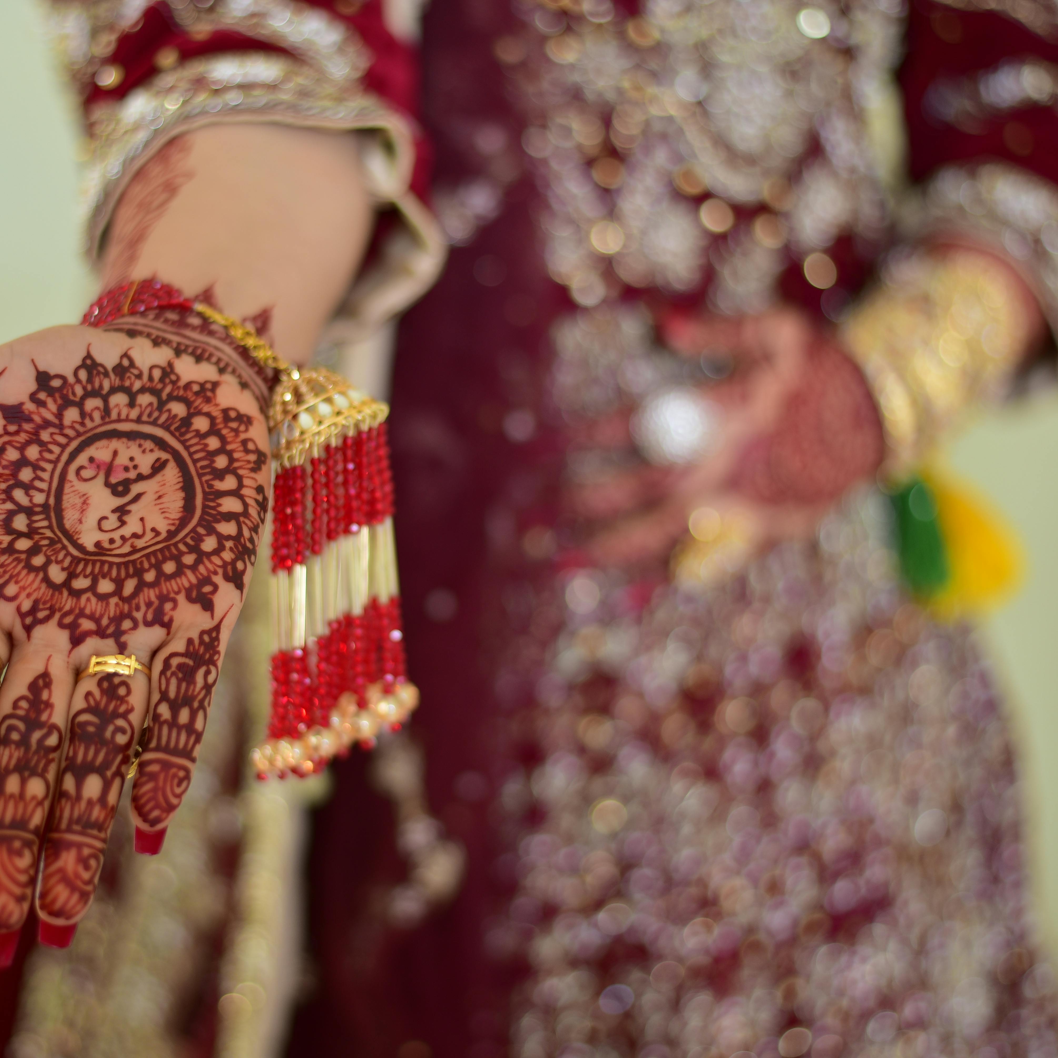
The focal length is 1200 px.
Input: I'd like the distance from the camera to the red bangle at [135, 301].
1: 17.9 cm 2: 33.9 cm
Output: 2
Input: Give me the depth of the red beaded tassel at [316, 555].
1: 35.4 cm 2: 19.8 cm
Output: 1
Input: Depth estimate for the spot at pixel [123, 93], please.
1: 23.9 cm 2: 39.0 cm
Output: 2
Input: Let me know the depth of the spot at pixel [359, 36].
1: 41.2 cm 2: 66.1 cm
Output: 1
Input: In the actual world, the spot at pixel [177, 559] is how far from the spot at pixel [396, 258]?
1: 38.2 cm 2: 24.7 cm 3: 16.0 cm
Output: 3
Input: So how far away from us is the spot at pixel [177, 559] in this picture?
1: 18.6 cm 2: 30.4 cm
Output: 2
